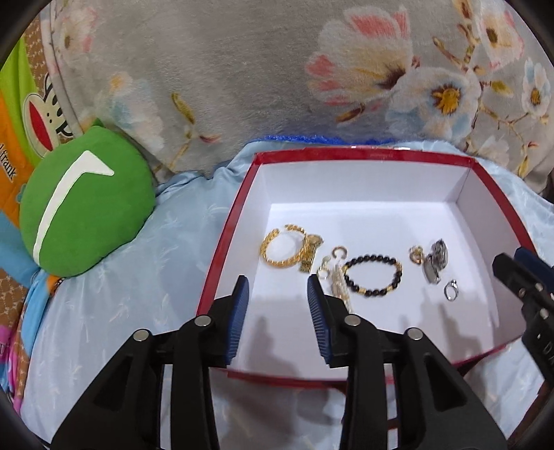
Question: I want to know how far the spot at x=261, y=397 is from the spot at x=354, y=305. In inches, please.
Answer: Around 5.1 in

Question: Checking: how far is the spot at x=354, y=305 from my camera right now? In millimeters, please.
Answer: Around 199 mm

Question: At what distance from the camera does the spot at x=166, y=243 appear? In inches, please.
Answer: Around 11.5 in

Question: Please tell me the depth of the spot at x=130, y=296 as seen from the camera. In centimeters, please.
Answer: Around 23.8 cm

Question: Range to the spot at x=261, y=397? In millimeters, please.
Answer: Around 146 mm

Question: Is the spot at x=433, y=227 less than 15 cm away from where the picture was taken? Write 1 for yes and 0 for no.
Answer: 0

